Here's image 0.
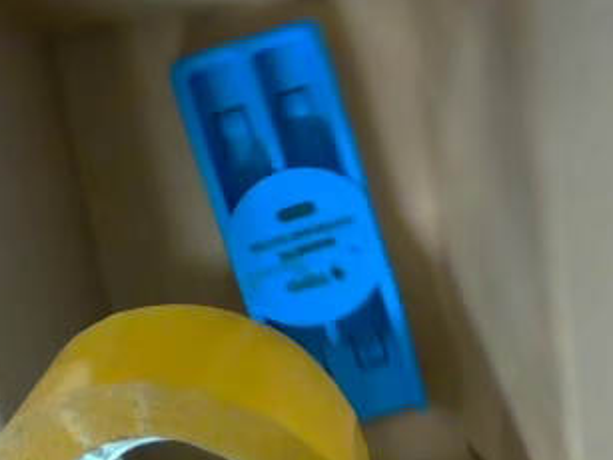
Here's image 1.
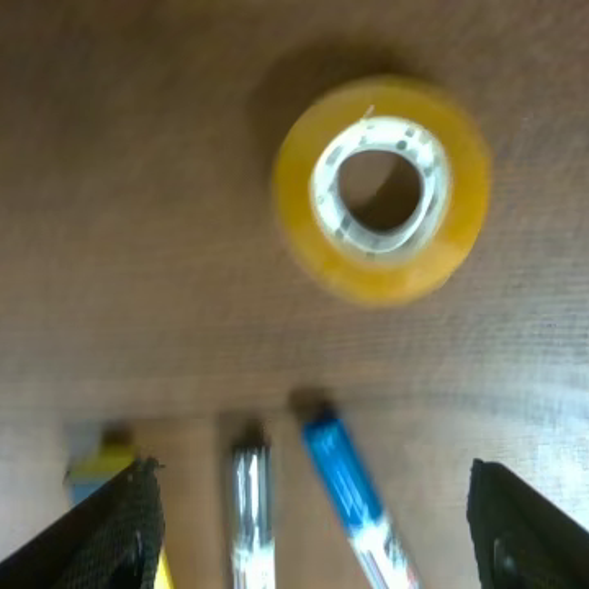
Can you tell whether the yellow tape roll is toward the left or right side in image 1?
Right.

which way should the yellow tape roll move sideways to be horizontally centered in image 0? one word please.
Right.

